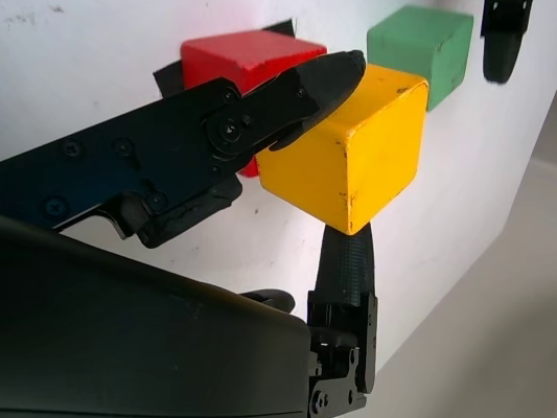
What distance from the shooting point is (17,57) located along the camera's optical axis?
13.7 centimetres

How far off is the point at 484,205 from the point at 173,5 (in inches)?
28.39

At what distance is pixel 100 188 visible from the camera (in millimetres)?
76

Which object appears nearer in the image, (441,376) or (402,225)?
(402,225)

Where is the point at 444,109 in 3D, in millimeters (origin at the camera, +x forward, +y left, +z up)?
(419, -168, 101)

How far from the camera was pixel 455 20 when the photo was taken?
0.26 m

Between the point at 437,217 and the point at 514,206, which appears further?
the point at 514,206

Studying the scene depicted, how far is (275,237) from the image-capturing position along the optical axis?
299 millimetres

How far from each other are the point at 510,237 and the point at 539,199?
6.90 inches

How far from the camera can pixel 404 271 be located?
1.864 ft

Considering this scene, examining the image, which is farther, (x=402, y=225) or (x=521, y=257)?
(x=521, y=257)

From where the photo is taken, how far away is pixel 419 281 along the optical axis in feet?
2.14

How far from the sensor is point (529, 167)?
1239 millimetres

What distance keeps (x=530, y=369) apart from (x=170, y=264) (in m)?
0.92

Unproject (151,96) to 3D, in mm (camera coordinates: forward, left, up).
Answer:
(179, 56, 49)

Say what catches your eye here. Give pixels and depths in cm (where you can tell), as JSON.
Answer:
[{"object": "red block", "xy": [245, 52], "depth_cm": 16.2}, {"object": "yellow block", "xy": [350, 155]}]

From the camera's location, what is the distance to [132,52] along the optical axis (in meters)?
0.17

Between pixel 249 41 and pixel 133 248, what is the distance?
115mm
